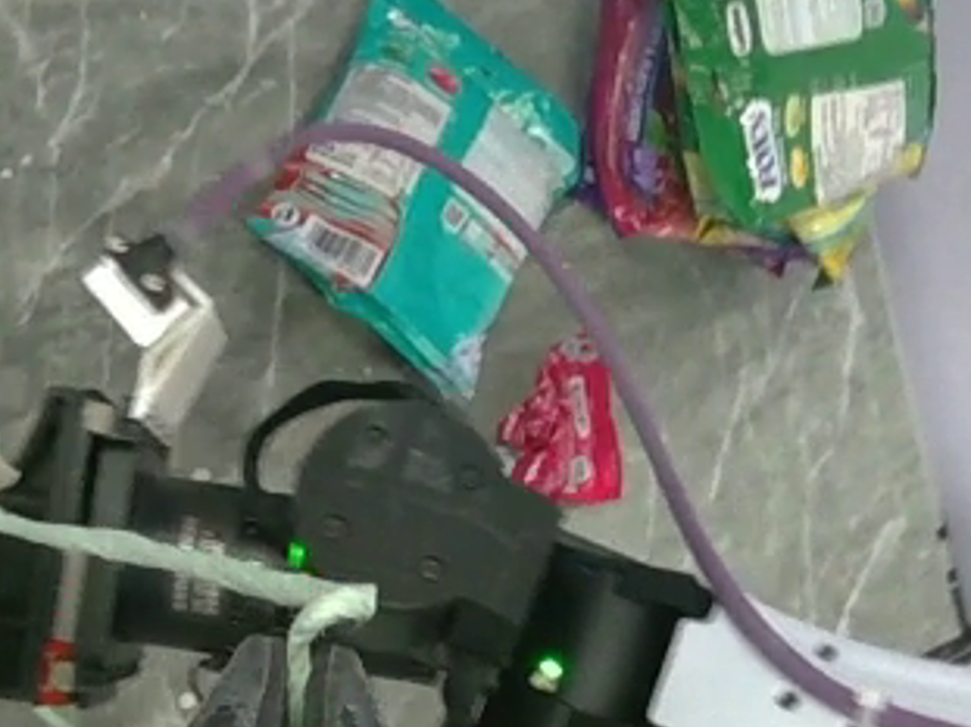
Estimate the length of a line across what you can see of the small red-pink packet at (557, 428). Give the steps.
Real size ≈ 7.5 cm
Edge pixels: (546, 357), (570, 505)
Size in pixels = sqrt((570 - 546)^2 + (505 - 357)^2) = 150 px
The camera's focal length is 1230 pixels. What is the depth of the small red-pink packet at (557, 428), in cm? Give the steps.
Distance from the camera = focal length * real size / size in pixels = 1230 * 7.5 / 150 = 61.5 cm
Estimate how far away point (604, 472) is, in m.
0.62
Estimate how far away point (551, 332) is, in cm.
62.3
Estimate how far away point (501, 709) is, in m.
0.38
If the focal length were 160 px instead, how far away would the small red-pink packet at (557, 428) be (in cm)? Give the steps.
Distance from the camera = focal length * real size / size in pixels = 160 * 7.5 / 150 = 8.0 cm
